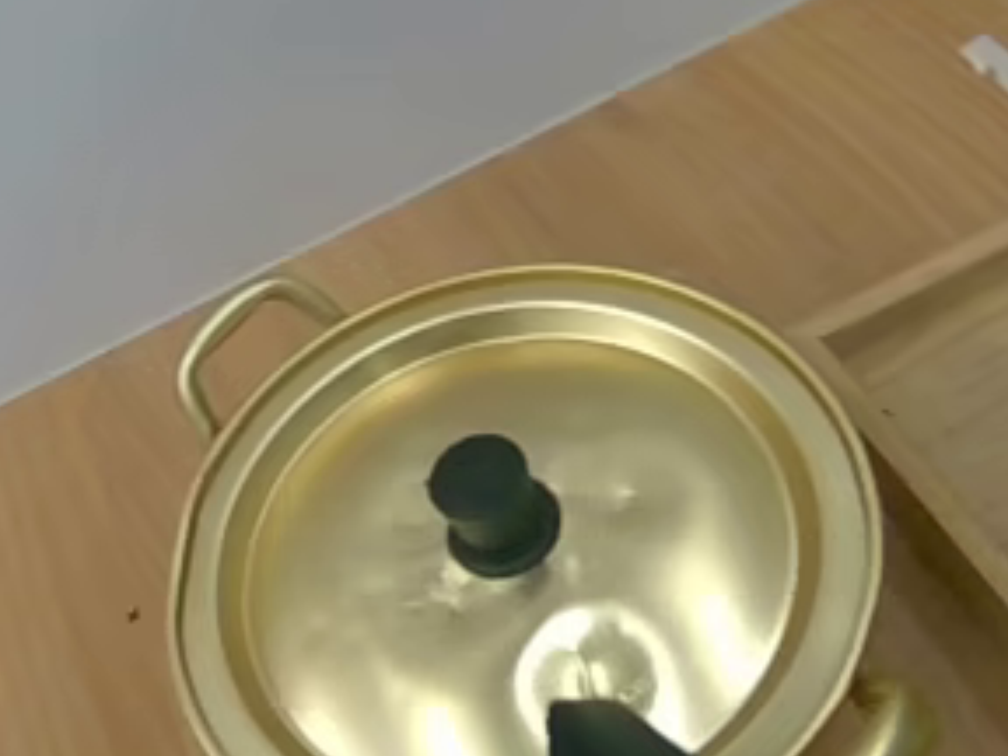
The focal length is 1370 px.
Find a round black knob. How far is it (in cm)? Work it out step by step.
Location: (502, 516)
Opposite edges: (452, 449), (530, 566)
Size in pixels = sqrt((530 - 452)^2 + (566 - 449)^2) = 141 px
Actual size: about 3.3 cm
Distance from the camera = focal length * actual size / size in pixels = 1370 * 3.3 / 141 = 32.1 cm
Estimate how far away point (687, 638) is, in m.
0.298
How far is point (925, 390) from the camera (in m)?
0.385
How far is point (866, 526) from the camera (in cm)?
29.8
